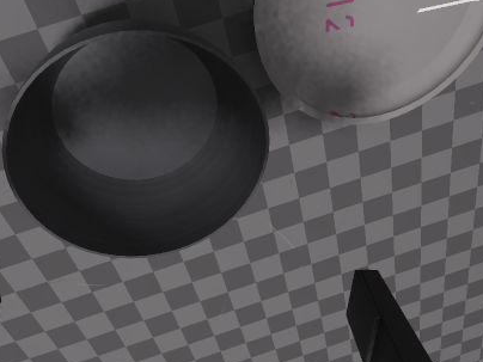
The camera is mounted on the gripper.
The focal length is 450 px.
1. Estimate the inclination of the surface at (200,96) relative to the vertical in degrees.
90 deg.
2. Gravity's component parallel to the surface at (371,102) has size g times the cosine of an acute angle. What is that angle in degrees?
67 deg.
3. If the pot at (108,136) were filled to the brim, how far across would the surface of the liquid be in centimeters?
10.4 centimeters.
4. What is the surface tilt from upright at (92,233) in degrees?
4 deg.
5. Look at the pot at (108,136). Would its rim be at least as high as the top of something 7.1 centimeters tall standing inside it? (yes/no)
No.
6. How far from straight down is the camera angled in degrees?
38 deg.
